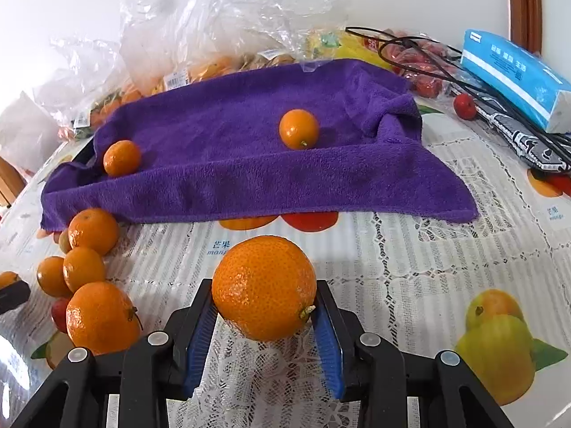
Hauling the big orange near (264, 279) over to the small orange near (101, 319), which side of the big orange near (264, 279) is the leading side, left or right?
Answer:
Left.
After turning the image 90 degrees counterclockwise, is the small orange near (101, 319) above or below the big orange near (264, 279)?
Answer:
Below.
